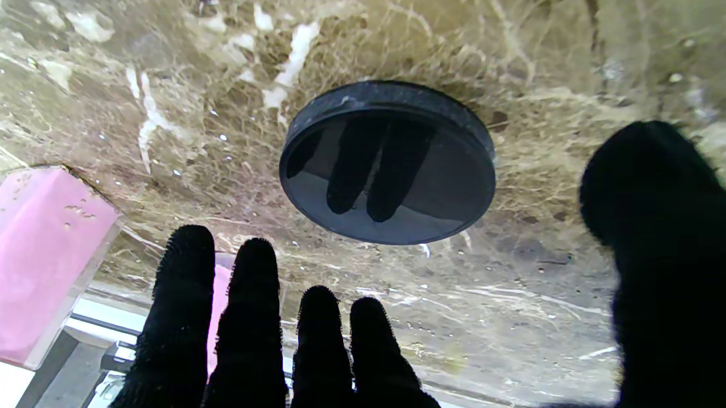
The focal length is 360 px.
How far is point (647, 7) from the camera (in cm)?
8.9
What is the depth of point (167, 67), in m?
0.138
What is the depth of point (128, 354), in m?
0.506
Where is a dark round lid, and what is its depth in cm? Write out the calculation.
Pixel: (386, 164)
Opposite edges: (280, 162), (492, 162)
Size in the image = 492 − 280 = 212 px
Real size ≈ 8.2 cm
Depth = focal length × real size ÷ size in the image = 360 × 8.2 ÷ 212 = 13.9 cm
